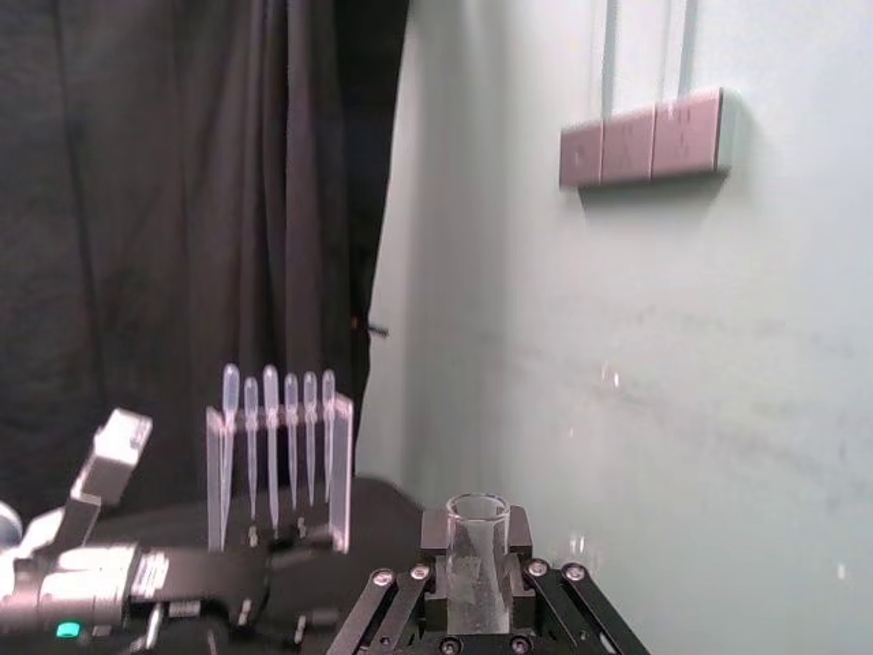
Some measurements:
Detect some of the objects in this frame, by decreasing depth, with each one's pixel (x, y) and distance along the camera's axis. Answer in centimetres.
1. black curtain: [188, 188], 110.9 cm
2. pink wall socket box: [581, 146], 79.7 cm
3. pink wall socket box: [628, 138], 72.5 cm
4. pink wall socket box: [693, 134], 64.0 cm
5. plastic transfer pipette: [310, 392], 63.2 cm
6. plastic transfer pipette: [291, 399], 61.8 cm
7. plastic transfer pipette: [250, 385], 58.6 cm
8. plastic transfer pipette: [231, 378], 56.1 cm

